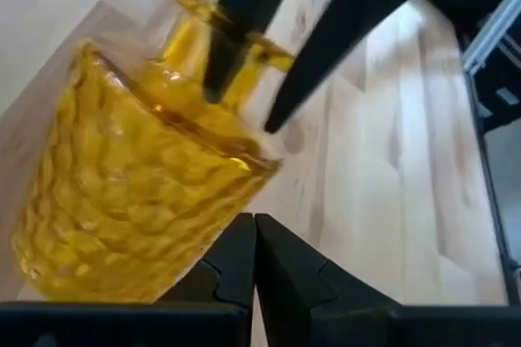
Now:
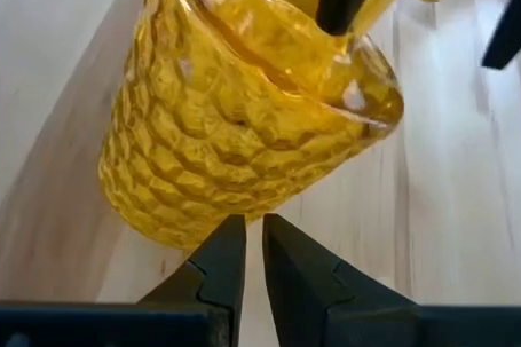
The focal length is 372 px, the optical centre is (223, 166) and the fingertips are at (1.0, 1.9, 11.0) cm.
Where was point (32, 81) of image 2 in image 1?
out of view
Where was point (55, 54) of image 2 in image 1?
[17, 60]
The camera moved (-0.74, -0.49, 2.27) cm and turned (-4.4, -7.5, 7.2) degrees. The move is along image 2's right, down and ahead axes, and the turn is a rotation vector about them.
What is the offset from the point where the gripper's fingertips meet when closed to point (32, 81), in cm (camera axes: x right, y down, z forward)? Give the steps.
Same point in image 1: out of view, so can't triangulate
Depth by eye ≈ 15.6 cm
Right of the camera = (x - centre x) * depth / focal length = (32 - 223) * 15.6 / 372 = -8.0 cm
Down from the camera = (y - centre y) * depth / focal length = (81 - 166) * 15.6 / 372 = -3.6 cm
Offset = (right, down, depth) - fingertips = (-8.0, -3.6, 15.6) - (1.0, 1.9, 11.0) = (-9.0, -5.5, 4.6) cm
Would closing now pinch that exact spot? no
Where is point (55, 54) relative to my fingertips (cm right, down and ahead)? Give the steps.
Same point in image 1: (17, 60)
Lens distortion: small
With the camera's turn undone = (17, 60) rotated by (4.4, 7.5, -7.2) degrees = (60, 59)
Disparity in x = 60 - 55 = 5 px, too small to triangulate
Depth by eye ≈ 16.5 cm
Right of the camera = (x - centre x) * depth / focal length = (55 - 223) * 16.5 / 372 = -7.5 cm
Down from the camera = (y - centre y) * depth / focal length = (54 - 166) * 16.5 / 372 = -5.0 cm
Offset = (right, down, depth) - fingertips = (-7.5, -5.0, 16.5) - (1.0, 1.9, 11.0) = (-8.5, -6.9, 5.5) cm
Would closing now pinch that exact spot? no
